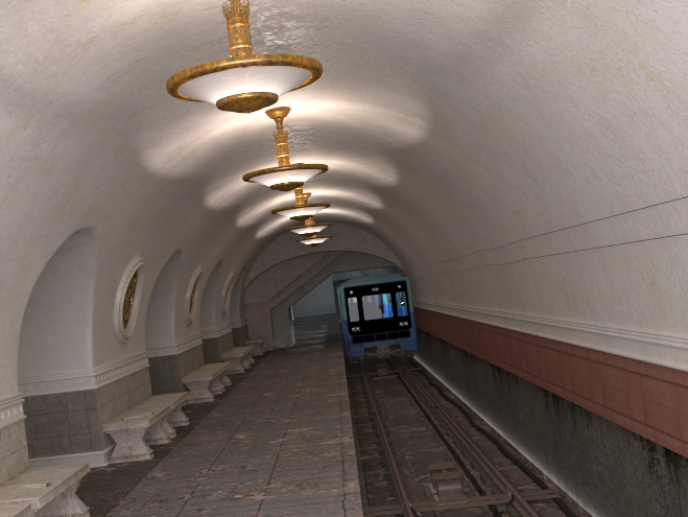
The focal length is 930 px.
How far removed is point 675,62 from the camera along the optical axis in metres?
5.08

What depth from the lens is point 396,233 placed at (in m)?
24.2

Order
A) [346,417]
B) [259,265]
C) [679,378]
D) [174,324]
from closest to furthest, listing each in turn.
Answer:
[679,378]
[346,417]
[174,324]
[259,265]

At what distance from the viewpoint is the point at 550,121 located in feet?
24.5

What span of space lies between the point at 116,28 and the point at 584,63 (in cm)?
313

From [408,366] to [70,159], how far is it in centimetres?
2386

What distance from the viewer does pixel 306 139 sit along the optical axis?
43.2 ft

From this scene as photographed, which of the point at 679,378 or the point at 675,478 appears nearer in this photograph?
the point at 679,378

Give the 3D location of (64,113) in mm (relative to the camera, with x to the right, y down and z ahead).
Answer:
(-2206, -1147, 7204)

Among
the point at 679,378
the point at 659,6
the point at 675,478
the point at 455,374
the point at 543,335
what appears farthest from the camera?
the point at 455,374

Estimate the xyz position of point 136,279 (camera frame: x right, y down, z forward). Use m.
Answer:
(-3.04, 0.30, 13.34)

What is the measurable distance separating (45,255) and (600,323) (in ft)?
17.7

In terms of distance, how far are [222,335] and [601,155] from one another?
18.4 meters

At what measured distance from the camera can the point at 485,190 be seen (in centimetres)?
1136

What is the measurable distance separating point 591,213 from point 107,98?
421 centimetres

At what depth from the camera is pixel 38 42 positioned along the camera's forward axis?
584 centimetres

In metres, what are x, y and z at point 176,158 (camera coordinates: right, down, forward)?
(-2.02, -1.21, 11.11)

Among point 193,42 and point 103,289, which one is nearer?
point 193,42

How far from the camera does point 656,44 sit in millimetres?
5111

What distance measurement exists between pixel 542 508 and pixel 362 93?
5.33 metres

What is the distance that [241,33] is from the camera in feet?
19.3

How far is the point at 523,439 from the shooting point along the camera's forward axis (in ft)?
46.6

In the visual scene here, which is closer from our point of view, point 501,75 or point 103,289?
point 501,75
